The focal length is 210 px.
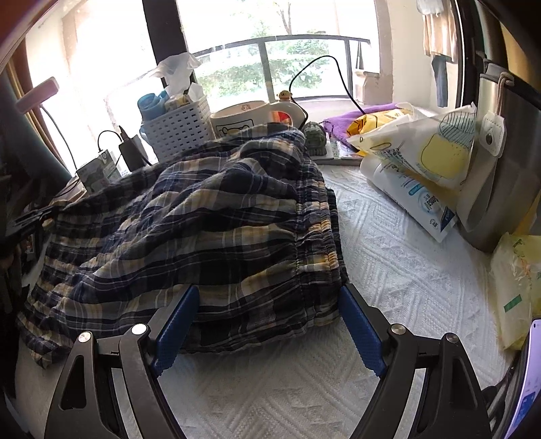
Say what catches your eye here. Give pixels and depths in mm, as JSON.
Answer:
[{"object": "plaid pants", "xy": [188, 216], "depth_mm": 118}, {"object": "white pack", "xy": [415, 200], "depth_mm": 159}]

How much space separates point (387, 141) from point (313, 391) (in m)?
0.191

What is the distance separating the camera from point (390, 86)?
4.297ft

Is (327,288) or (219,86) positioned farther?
(219,86)

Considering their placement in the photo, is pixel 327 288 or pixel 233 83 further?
pixel 233 83

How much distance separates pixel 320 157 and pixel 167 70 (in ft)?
1.034

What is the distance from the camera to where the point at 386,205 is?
186 mm

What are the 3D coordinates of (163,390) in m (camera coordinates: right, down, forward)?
(-0.077, 0.118, 0.105)

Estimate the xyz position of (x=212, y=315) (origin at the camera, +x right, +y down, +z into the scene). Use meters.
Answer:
(-0.031, 0.048, 0.108)

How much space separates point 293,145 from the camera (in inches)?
6.24

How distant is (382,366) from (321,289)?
57 millimetres

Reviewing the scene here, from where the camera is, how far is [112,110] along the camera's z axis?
1.291m

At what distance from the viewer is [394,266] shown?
14.1cm

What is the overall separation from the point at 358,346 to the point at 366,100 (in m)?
2.018

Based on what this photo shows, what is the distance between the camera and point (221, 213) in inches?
4.85

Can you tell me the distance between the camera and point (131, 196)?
21.7 centimetres

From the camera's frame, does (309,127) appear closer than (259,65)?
Yes

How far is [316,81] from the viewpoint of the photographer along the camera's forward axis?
5.022 ft
